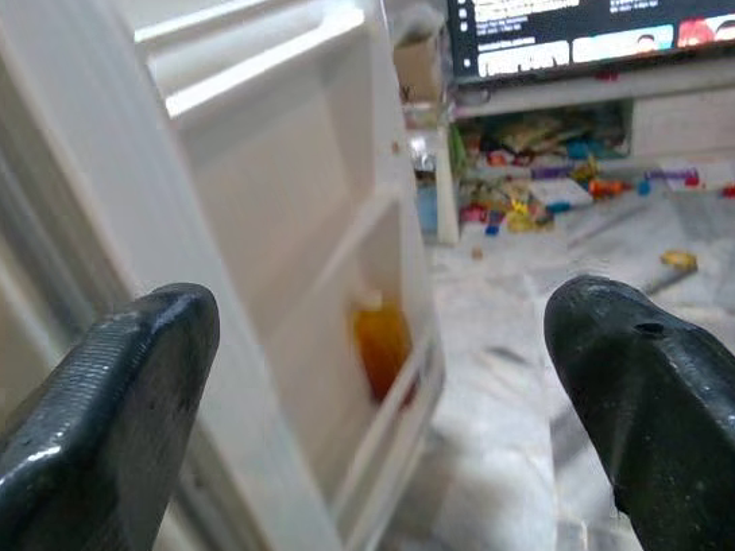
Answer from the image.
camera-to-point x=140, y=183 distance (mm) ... 363
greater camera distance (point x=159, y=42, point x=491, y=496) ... point x=491, y=496
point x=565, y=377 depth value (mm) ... 97
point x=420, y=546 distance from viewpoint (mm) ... 950
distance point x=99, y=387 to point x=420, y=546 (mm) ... 1004
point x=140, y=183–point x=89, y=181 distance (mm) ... 35
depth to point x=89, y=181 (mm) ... 364
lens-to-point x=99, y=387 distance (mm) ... 63
